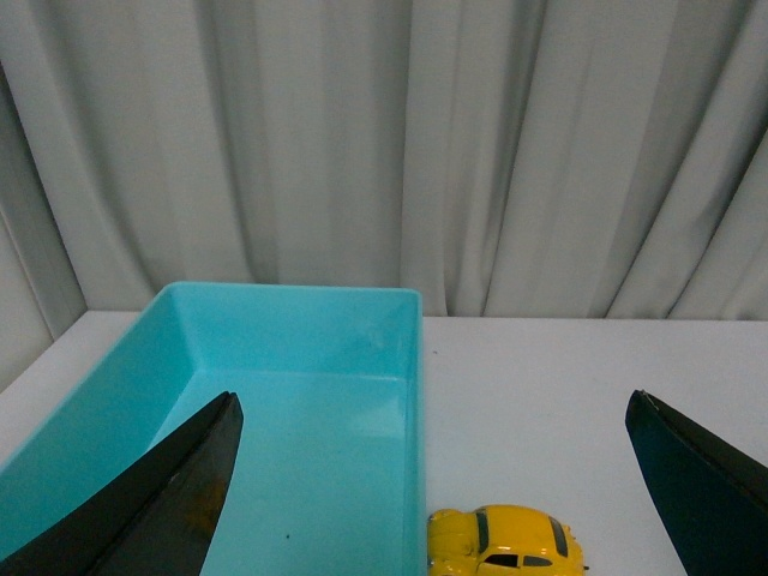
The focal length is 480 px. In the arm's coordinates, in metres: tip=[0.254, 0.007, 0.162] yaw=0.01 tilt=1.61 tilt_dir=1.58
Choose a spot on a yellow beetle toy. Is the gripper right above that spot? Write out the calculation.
Yellow beetle toy: at (508, 543)
Spot straight below the gripper: below the image
Gap right in the image ≈ 0.074 m
Gap up in the image ≈ 0.113 m
Image right, in the arm's axes = (cos(yaw), sin(yaw)) = (cos(0.01), sin(0.01)) = (1.000, 0.010)
Image up, in the arm's axes = (-sin(yaw), cos(yaw)) = (-0.010, 1.000)
Move = gap right × image right + gap up × image up = 0.074 × (1.000, 0.010) + 0.113 × (-0.010, 1.000) = (0.073, 0.114) m
New position = tip + move = (0.254, 0.007) + (0.073, 0.114) = (0.327, 0.121) m
Distance to move = √(0.073² + 0.114²) = 0.135 m
Lined up (within 0.02 m)? 0.135 ≥ 0.02, so no
